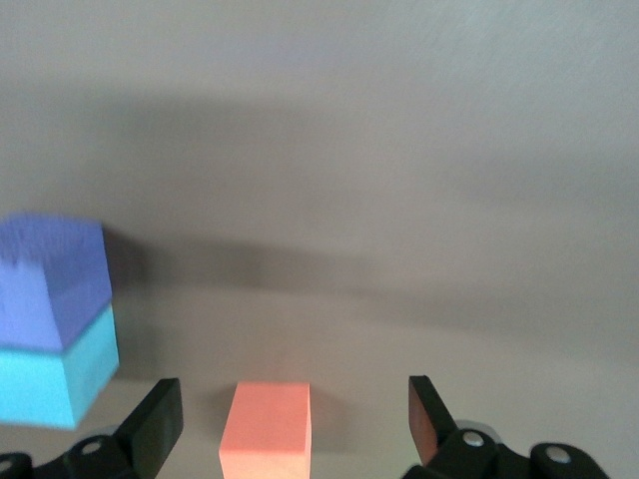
If you slide a card upward over the picture from the bottom, which of the orange block @ 265,444 or the purple block @ 54,269 disappears sooner?
the orange block
Rotate this image 180 degrees: would the purple block @ 54,269 then appear higher than the orange block @ 265,444?
no
From this camera angle, which side of the purple block @ 54,269 should you search to find the orange block @ 265,444: right or left?
right
If the orange block @ 265,444 were mistakenly moved to exactly where the purple block @ 54,269 is, would it shift to the right or left?
left
